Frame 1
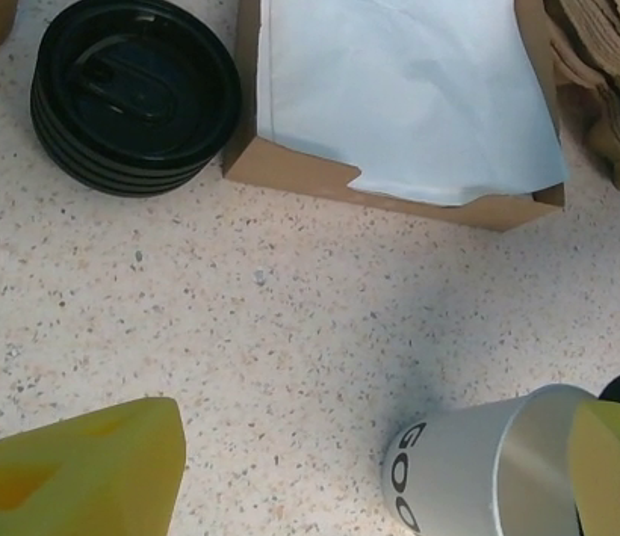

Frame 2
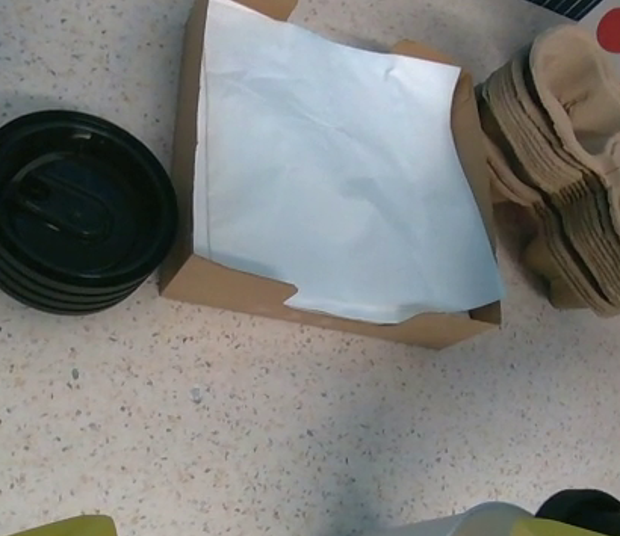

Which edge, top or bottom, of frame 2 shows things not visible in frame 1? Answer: Top.
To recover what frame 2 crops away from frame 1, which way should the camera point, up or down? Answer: Down.
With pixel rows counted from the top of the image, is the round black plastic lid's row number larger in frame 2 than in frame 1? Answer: Yes.
